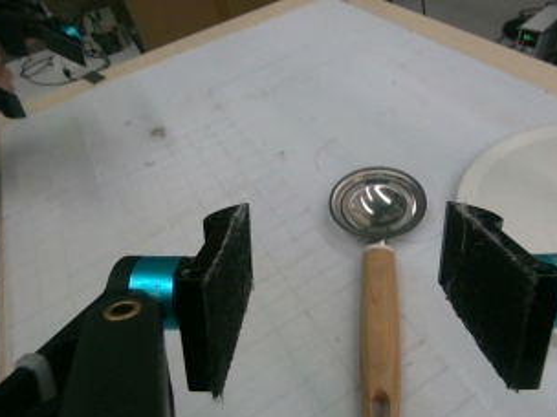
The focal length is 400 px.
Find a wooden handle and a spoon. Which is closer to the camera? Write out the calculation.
Wooden handle: pixel (380, 324), depth ≈ 22.6 cm
Spoon: pixel (378, 196), depth ≈ 30.2 cm
Comparison: 22.6 < 30.2
Answer: wooden handle
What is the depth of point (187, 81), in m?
0.509
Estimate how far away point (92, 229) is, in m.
0.349
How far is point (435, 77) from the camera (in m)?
0.418
